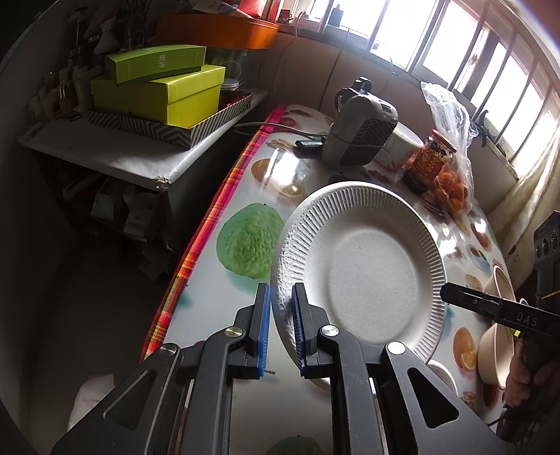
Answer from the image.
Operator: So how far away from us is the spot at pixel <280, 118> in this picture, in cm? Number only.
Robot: 41.2
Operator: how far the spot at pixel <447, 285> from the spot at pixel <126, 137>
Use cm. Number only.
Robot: 49.4
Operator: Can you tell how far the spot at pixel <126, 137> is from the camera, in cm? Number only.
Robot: 28.1
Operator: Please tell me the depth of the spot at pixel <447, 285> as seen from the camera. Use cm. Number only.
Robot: 14.9
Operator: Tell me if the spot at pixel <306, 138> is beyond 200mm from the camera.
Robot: Yes.
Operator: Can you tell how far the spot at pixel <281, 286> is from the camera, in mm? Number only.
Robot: 124
